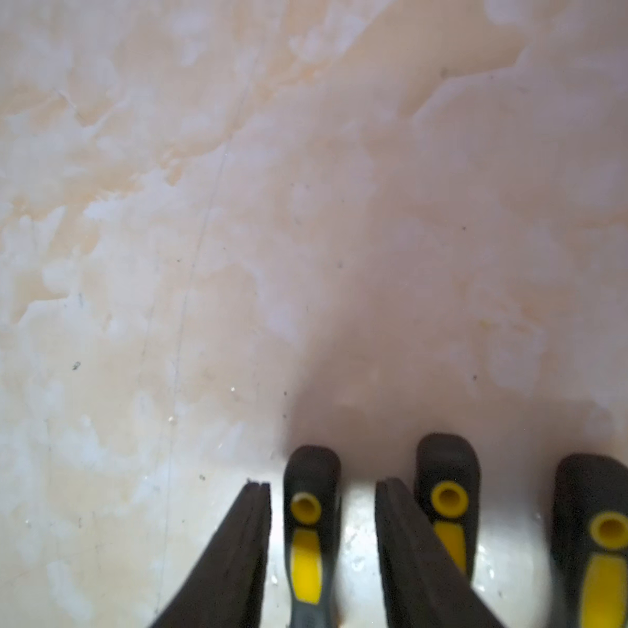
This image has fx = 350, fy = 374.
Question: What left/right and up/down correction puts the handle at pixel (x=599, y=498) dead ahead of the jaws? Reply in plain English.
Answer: Move the gripper 6.1 centimeters to the right and 1.9 centimeters up.

